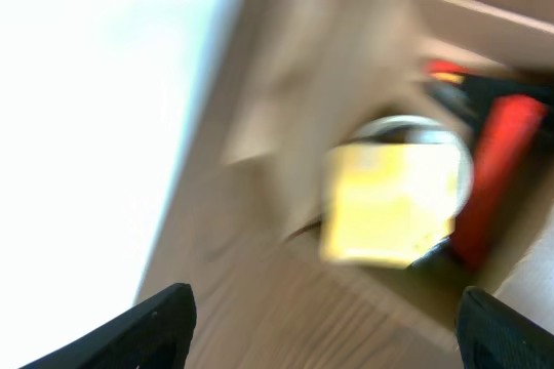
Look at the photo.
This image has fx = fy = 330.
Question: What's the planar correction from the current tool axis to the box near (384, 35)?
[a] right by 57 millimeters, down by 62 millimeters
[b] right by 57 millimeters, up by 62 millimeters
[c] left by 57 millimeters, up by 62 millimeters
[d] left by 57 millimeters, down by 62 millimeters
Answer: [b]

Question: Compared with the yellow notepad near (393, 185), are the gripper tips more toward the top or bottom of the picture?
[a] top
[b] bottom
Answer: [b]

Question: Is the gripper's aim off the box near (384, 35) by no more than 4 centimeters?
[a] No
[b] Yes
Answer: [a]

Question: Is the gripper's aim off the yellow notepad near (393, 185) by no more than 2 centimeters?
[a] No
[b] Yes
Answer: [a]

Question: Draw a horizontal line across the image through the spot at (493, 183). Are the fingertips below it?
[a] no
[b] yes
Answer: [b]

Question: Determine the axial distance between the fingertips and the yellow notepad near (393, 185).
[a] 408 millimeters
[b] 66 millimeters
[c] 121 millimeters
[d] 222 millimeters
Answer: [c]

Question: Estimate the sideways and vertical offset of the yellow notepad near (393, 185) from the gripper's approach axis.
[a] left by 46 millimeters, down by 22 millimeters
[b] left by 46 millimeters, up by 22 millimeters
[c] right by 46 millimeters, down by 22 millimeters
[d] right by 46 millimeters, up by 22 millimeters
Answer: [c]

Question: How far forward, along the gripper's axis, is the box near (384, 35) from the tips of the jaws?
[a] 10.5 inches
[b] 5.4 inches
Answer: [a]

